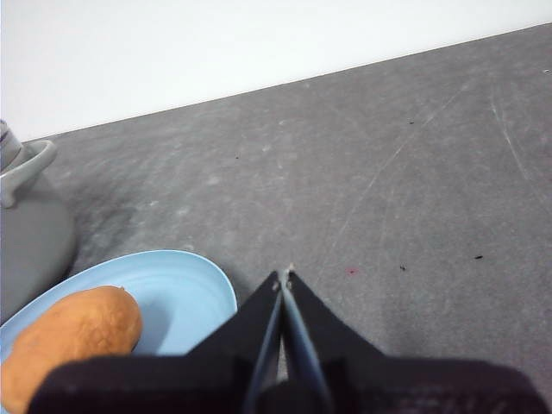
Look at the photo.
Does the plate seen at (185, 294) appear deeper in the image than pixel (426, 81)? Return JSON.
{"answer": false}

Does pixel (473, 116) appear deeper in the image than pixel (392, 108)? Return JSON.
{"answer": false}

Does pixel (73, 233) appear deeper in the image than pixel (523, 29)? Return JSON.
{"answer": false}

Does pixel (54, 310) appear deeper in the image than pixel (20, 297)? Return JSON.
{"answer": false}

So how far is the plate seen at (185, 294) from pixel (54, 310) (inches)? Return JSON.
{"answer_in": 3.6}

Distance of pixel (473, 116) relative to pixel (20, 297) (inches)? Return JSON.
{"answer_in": 18.8}

